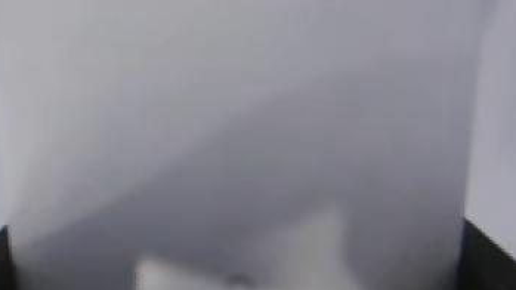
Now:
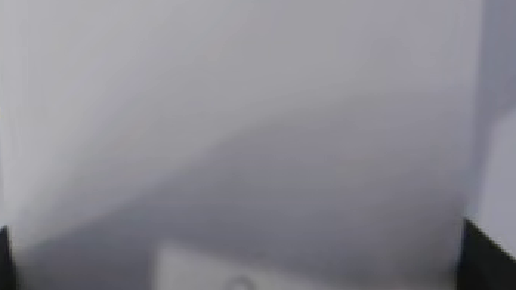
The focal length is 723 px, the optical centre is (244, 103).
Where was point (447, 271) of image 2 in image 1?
on the gripper
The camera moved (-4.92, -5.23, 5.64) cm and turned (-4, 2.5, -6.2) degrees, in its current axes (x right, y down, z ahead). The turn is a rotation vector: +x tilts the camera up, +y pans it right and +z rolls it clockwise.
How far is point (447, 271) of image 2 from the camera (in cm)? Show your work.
Same point in image 1: it moves with the camera, so can't triangulate
Estimated depth ~ 10.0 cm
